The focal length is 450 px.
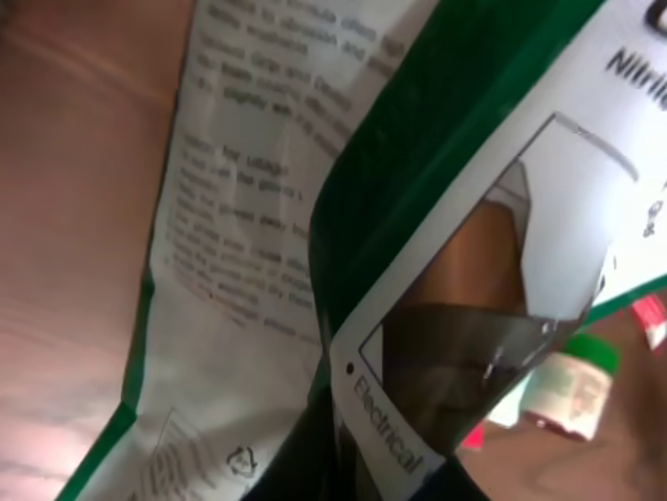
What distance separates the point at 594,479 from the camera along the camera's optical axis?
44.4 centimetres

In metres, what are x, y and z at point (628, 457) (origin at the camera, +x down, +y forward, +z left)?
(0.222, 0.463, -0.318)

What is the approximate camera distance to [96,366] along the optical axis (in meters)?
0.30

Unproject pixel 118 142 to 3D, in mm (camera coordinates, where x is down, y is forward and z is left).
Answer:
(-75, 321, 148)

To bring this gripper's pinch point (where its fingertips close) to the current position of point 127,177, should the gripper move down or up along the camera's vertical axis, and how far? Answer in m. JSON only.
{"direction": "up", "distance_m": 0.085}

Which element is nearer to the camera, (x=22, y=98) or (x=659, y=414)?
(x=22, y=98)

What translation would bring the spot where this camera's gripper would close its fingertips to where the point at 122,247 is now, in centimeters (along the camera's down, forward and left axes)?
(-3.6, 22.1, 14.8)

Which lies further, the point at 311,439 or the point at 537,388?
the point at 537,388

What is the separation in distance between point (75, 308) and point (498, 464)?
0.37 meters

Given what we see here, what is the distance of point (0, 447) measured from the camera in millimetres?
285

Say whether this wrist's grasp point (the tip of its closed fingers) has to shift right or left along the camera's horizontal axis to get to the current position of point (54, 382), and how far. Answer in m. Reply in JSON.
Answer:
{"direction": "left", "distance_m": 0.183}

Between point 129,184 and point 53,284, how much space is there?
0.08 m

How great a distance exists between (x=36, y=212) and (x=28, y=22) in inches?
4.98

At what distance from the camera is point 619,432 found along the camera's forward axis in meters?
0.46

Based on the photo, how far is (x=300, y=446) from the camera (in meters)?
0.07

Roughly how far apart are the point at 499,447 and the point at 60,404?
357mm

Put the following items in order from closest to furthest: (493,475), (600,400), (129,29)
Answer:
1. (129,29)
2. (600,400)
3. (493,475)

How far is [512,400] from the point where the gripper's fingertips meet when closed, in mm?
346

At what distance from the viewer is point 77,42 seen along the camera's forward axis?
31.7cm

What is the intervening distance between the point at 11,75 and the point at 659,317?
0.61 metres

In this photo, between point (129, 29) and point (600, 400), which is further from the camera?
point (600, 400)

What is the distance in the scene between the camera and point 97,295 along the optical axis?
309mm

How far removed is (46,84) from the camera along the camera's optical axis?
30.9 centimetres

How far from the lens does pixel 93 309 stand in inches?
12.12

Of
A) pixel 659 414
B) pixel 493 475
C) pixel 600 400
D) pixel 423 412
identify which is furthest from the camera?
pixel 659 414

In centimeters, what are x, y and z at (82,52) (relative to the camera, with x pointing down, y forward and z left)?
(-13.6, 31.7, 17.2)
